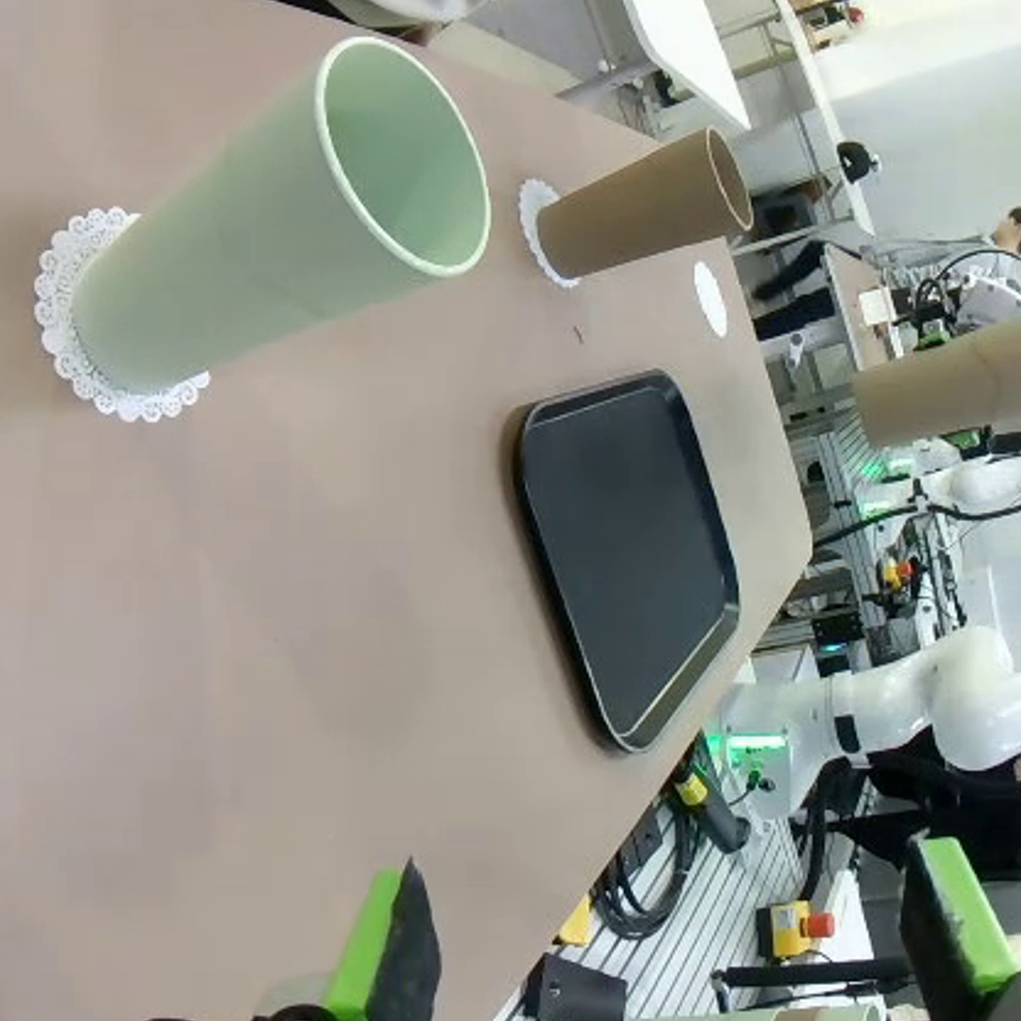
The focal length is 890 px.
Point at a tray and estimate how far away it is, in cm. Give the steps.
Position in the image: (612, 477)
Edges: (585, 392), (678, 702)
Apparent size = √((678 - 585)² + (702 - 392)²) = 324 px
Real size ≈ 26.3 cm
Distance from the camera = focal length · real size / apparent size = 890 · 26.3 / 324 = 72.2 cm
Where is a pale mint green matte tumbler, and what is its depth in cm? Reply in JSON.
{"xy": [344, 202], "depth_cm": 22.9}
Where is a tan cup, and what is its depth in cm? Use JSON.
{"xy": [678, 197], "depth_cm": 61.9}
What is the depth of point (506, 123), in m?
0.670
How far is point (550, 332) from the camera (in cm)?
66.5
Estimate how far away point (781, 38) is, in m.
3.653
